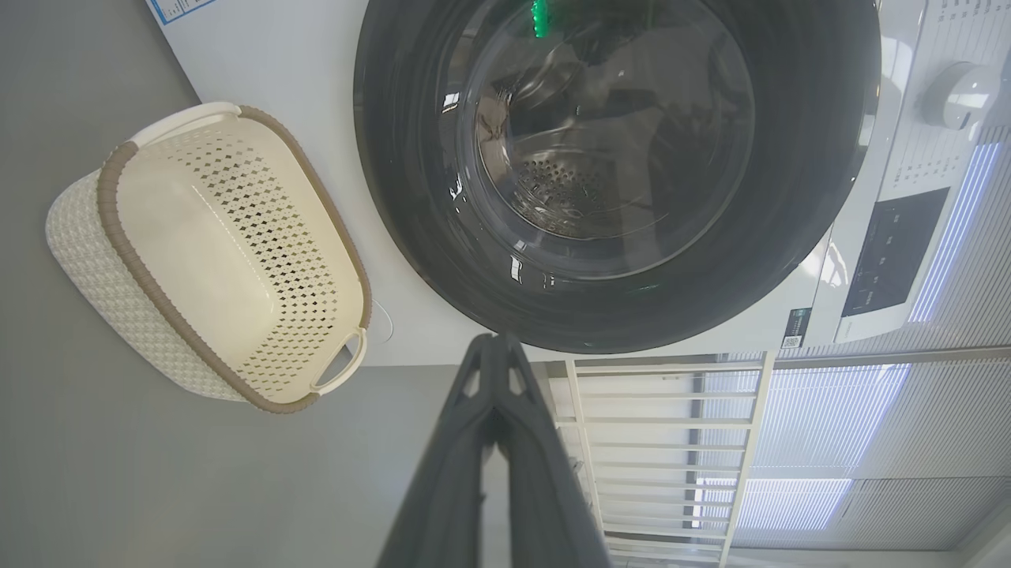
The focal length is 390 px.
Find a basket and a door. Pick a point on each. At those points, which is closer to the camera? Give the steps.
Basket: pixel (86, 252), depth ≈ 27.3 cm
Door: pixel (411, 198), depth ≈ 40.1 cm
Comparison: 27.3 < 40.1
Closer: basket
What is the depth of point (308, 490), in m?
0.531
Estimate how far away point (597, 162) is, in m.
0.411
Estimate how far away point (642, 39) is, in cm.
34.2
